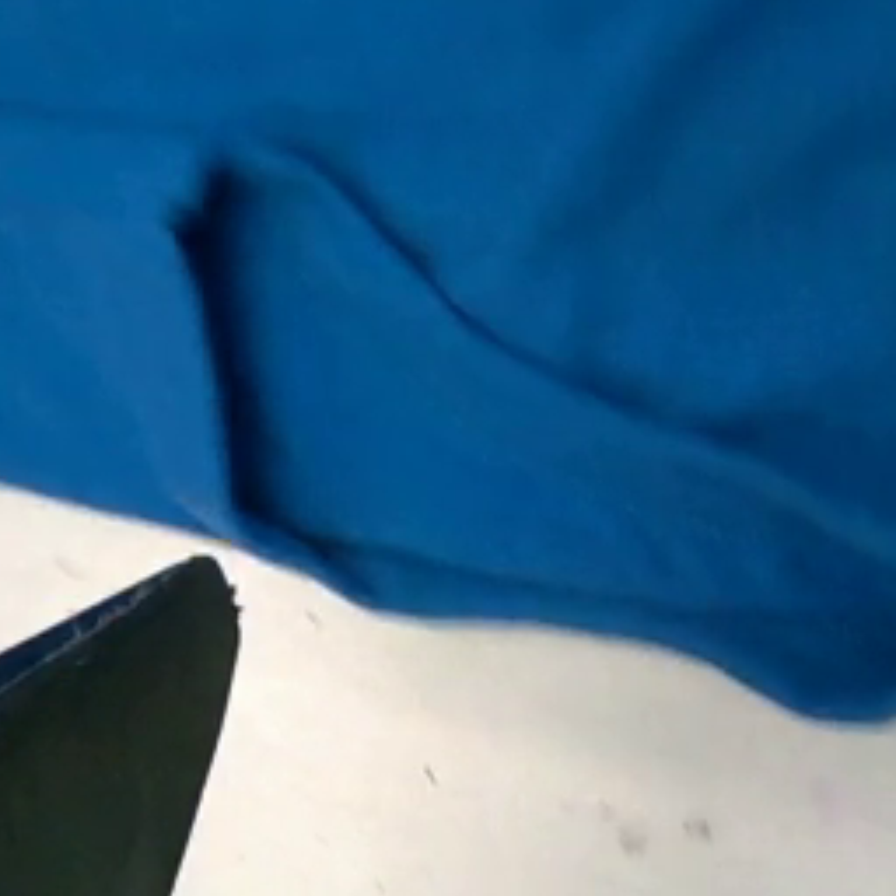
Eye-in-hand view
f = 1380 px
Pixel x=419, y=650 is 0.0 centimetres above the table.
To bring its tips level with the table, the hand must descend 11.3 centimetres.
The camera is 24.4 centimetres above the table.
